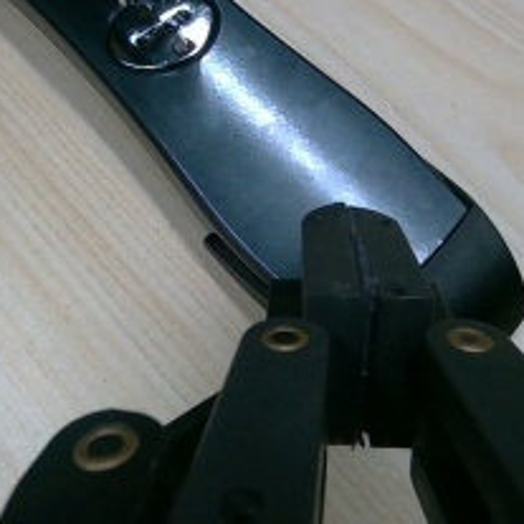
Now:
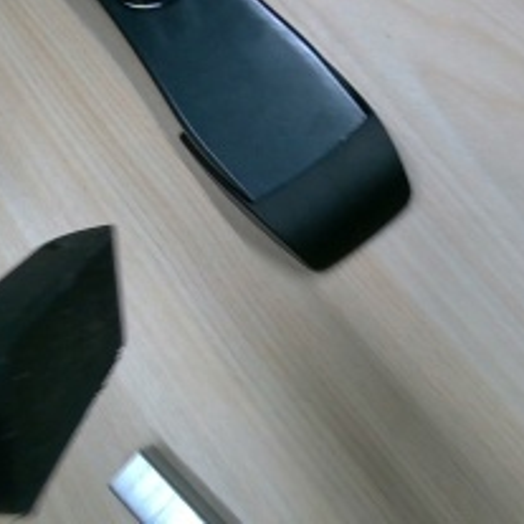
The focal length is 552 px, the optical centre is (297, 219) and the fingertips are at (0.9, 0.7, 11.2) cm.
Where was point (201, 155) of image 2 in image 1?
[243, 264]
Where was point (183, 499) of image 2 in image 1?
out of view
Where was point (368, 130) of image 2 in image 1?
[471, 225]
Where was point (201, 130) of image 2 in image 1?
[242, 230]
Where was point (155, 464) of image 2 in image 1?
out of view
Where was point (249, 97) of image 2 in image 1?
[304, 185]
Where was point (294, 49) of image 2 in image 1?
[360, 123]
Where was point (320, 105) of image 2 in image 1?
[403, 194]
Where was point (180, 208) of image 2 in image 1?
[213, 341]
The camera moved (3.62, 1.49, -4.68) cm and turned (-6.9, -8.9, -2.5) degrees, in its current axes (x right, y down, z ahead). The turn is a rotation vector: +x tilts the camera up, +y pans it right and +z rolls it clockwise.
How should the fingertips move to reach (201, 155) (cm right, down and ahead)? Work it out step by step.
Match in image 1: (243, 264)
Lens distortion: small
Corrected for the turn = (243, 264) rotated by (6.9, 8.9, 2.5) degrees = (329, 197)
Disparity in x = 329 - 201 = 128 px
Pixels from centre = 329 - 297 = 32 px
Depth = (focal length * move right - pixels from centre * move ahead) / disparity = (552 * 3.62 - 32 * (-4.68)) / 128 = (1998.24 - (-149.76)) / 128 = 2148 / 128 = 16.8 cm
Right of the camera = (x - centre x) * depth / focal length = (201 - 297) * 16.8 / 552 = -2.9 cm
Down from the camera = (y - centre y) * depth / focal length = (155 - 219) * 16.8 / 552 = -1.9 cm
Offset = (right, down, depth) - fingertips = (-2.9, -1.9, 16.8) - (0.9, 0.7, 11.2) = (-3.8, -2.6, 5.6) cm
Between the fingers? no
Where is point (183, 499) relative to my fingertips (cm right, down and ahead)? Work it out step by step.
Match in image 1: out of view, so can't triangulate
Depth by eye ≈ 14.1 cm
Right of the camera = (x - centre x) * depth / focal length = (183 - 297) * 14.1 / 552 = -2.9 cm
Down from the camera = (y - centre y) * depth / focal length = (499 - 219) * 14.1 / 552 = 7.2 cm
Offset = (right, down, depth) - fingertips = (-2.9, 7.2, 14.1) - (0.9, 0.7, 11.2) = (-3.8, 6.5, 2.9) cm
Between the fingers? no
